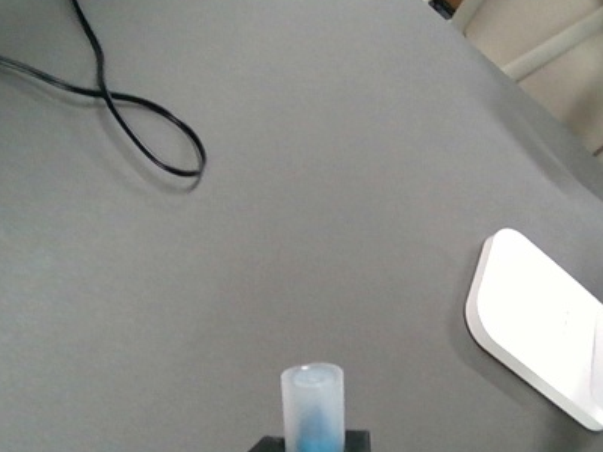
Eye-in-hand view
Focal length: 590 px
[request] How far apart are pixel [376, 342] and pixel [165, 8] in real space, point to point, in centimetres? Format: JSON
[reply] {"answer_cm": 28.0}
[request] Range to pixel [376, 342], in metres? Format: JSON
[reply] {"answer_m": 0.385}
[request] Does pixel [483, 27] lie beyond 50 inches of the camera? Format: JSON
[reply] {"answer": false}
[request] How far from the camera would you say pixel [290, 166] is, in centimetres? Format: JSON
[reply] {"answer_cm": 42.2}
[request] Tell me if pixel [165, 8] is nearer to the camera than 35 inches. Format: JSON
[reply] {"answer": true}
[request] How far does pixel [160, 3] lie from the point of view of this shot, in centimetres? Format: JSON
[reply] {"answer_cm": 43.5}
